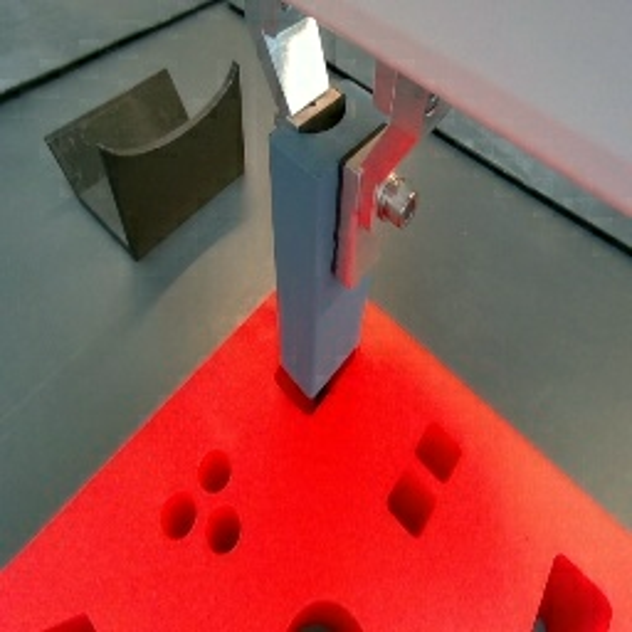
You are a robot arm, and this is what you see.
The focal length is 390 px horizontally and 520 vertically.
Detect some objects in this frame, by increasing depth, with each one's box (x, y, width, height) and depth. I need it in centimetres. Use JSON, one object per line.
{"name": "red board with holes", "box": [0, 299, 632, 333], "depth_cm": 19.2}
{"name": "dark gray plastic bracket", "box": [44, 64, 200, 195], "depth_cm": 26.4}

